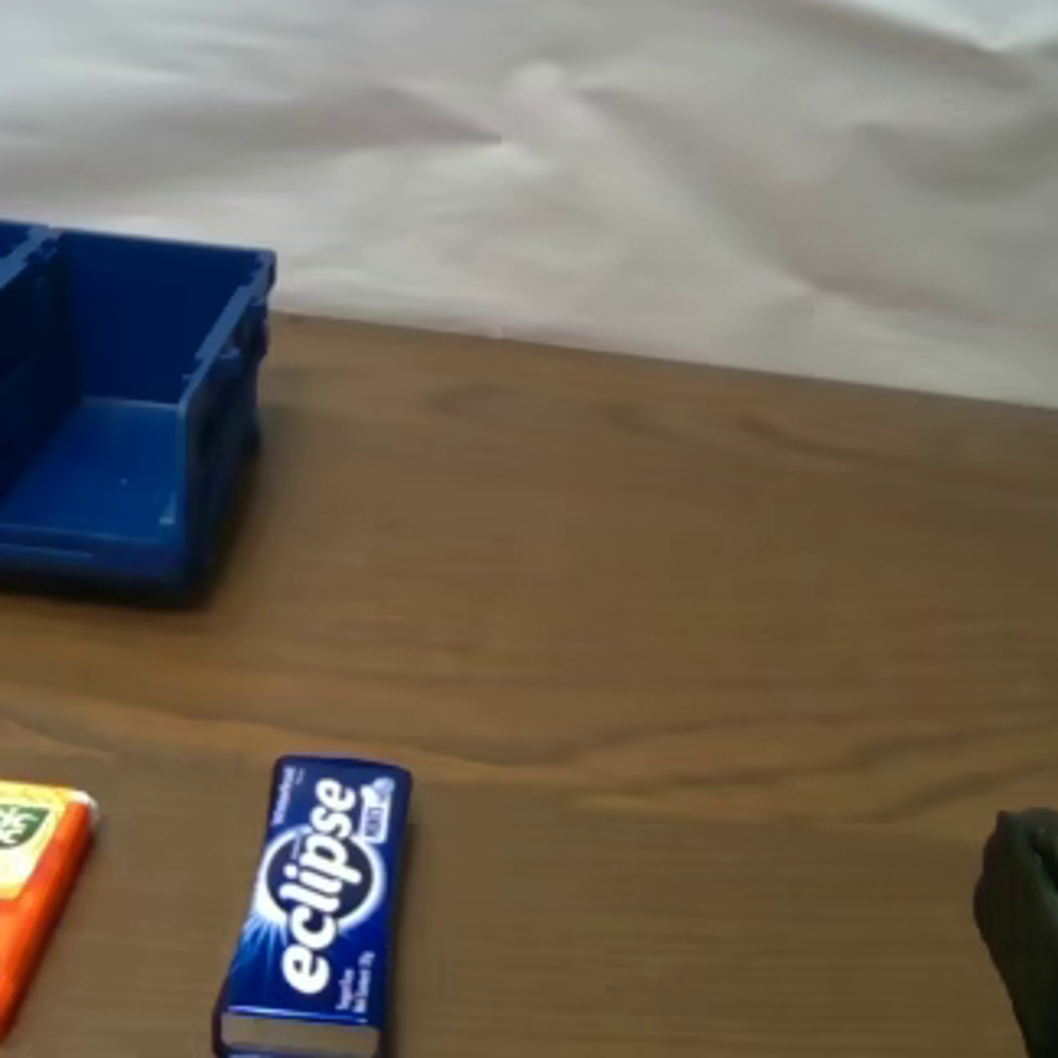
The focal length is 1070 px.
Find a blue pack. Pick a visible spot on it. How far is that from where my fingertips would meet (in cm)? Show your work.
Where the fingertips would meet: pixel (498, 810), depth ≈ 9.9 cm
Blue pack: pixel (310, 978), depth ≈ 24.3 cm
Forward = object depth - fingertip depth = 24.3 - 9.9 = 14.4 cm
Right of the fingertips ≈ -4.2 cm
Down from the fingertips ≈ 8.3 cm
Total distance = sqrt(forward^2 + right^2 + down^2) = sqrt(14.4^2 + (-4.2)^2 + 8.3^2) = 17.1 cm
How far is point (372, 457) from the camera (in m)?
0.491
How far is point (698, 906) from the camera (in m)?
0.300
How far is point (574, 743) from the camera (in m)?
0.350
